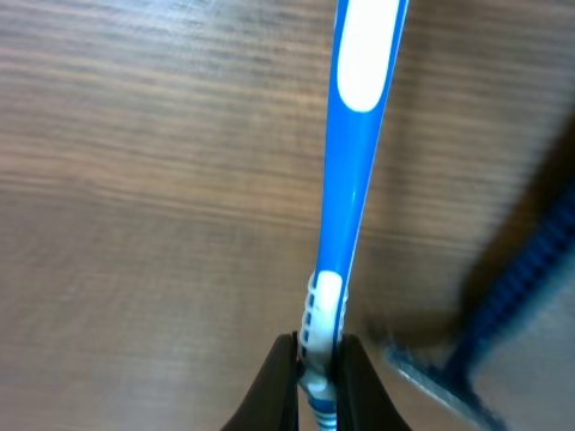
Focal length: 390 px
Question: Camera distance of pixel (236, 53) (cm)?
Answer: Somewhere near 8.9 centimetres.

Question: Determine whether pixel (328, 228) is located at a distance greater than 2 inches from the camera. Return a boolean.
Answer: true

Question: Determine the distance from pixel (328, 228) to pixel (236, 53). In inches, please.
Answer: roughly 1.8 inches

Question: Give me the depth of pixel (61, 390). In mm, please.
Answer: 170 millimetres from the camera.

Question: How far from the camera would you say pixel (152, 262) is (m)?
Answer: I'd estimate 0.125 metres.

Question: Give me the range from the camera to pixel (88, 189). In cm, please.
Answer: That's 11.5 centimetres.

